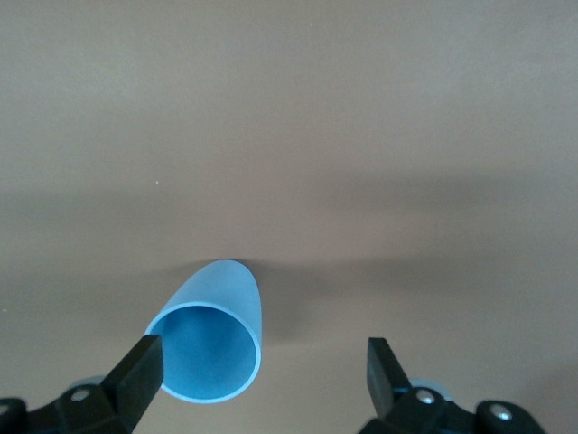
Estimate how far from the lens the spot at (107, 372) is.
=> 358mm.
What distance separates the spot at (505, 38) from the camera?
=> 279mm.
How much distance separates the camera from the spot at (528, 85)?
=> 288mm.
